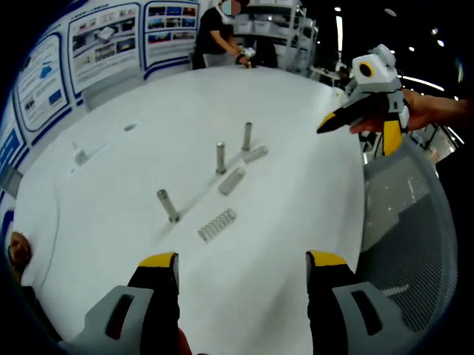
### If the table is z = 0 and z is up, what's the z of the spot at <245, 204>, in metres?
Relative to the table, the height of the spot at <245, 204> is 0.000 meters.

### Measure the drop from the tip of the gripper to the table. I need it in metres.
The fingertips are 0.062 meters off the table.

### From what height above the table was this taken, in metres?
The camera is 0.187 meters above the table.

